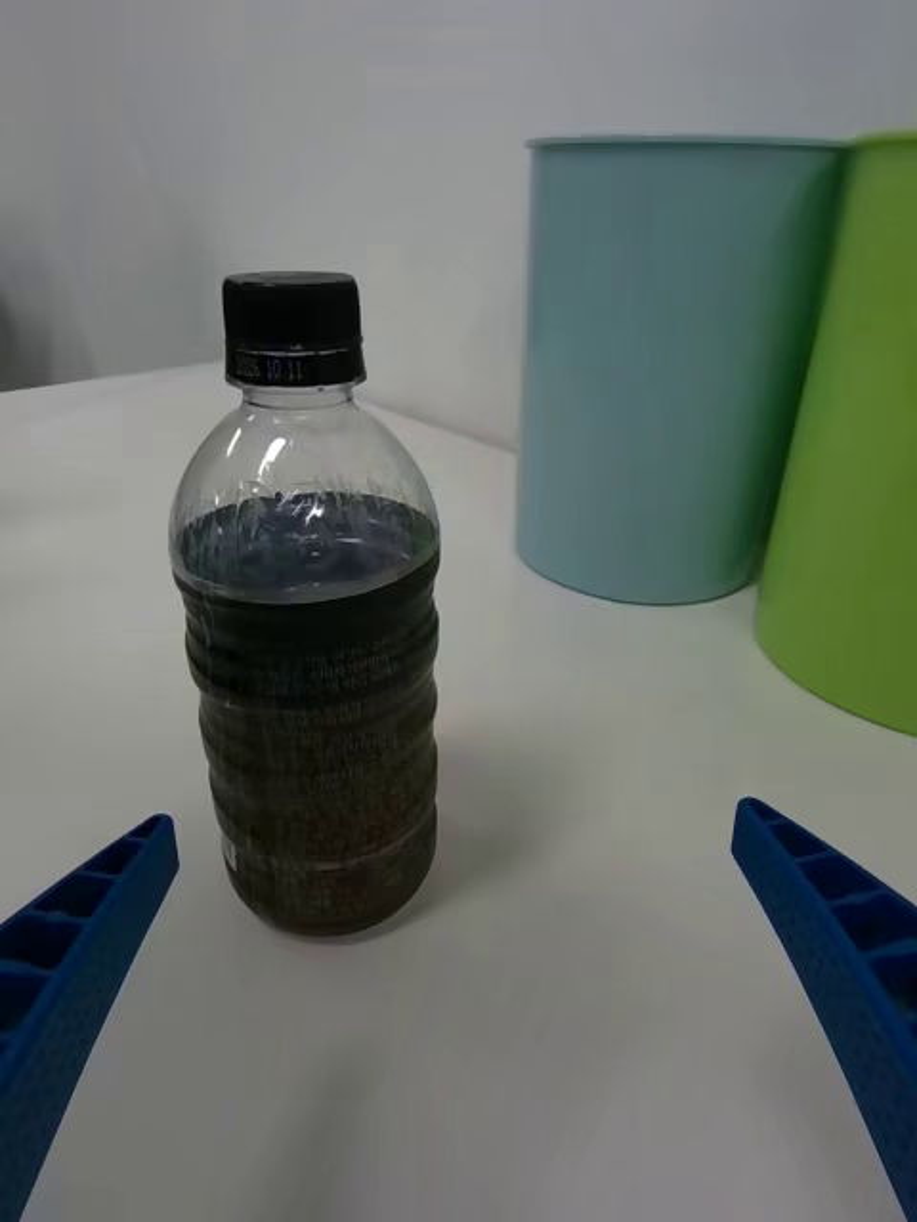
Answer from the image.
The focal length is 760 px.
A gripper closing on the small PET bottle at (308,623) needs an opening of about 0.06 meters.
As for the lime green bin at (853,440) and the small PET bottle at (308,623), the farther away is the lime green bin.
